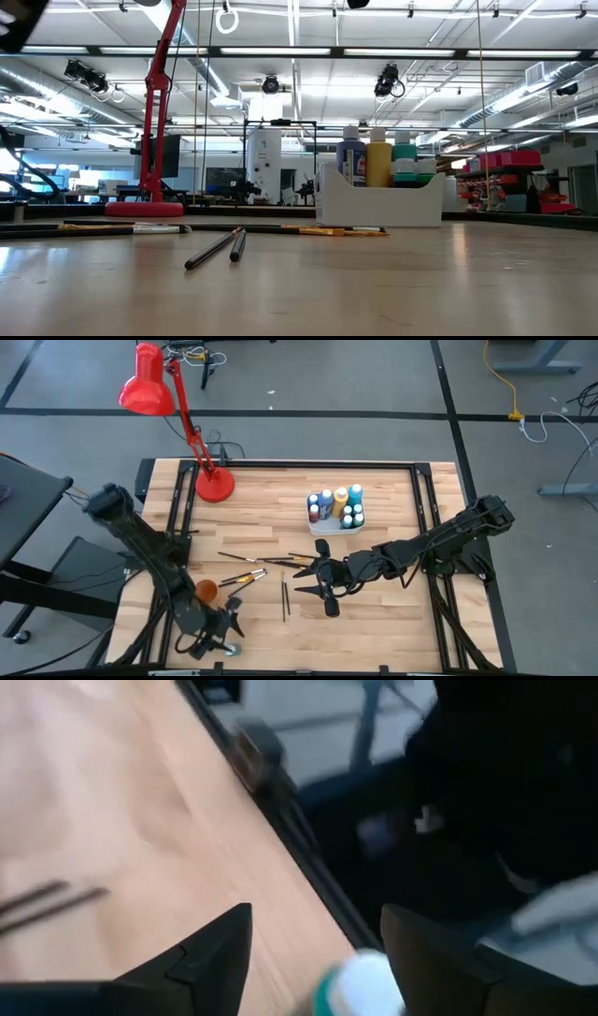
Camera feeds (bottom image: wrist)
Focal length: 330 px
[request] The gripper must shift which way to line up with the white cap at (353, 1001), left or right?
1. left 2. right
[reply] 2. right
